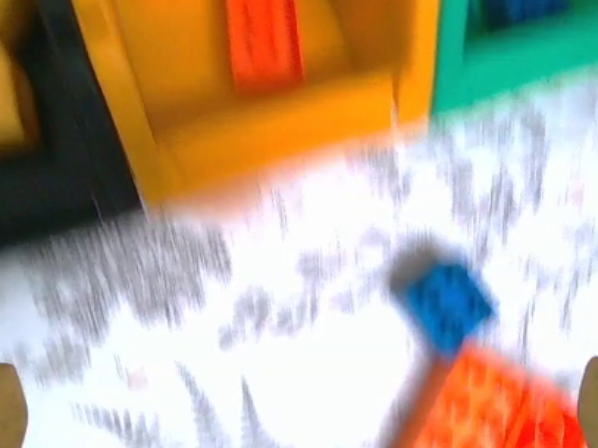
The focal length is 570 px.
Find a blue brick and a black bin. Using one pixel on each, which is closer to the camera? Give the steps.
Blue brick: at (445, 300), depth ≈ 23.8 cm
Black bin: at (65, 74), depth ≈ 17.4 cm
Depths: 17.4 < 23.8
Closer: black bin
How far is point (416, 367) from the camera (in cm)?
25.2
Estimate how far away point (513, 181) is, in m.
0.28
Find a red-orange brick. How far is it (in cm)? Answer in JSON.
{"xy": [498, 434], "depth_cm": 23.3}
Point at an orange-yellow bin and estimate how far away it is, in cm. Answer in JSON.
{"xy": [168, 138], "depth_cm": 20.5}
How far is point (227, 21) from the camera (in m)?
0.26
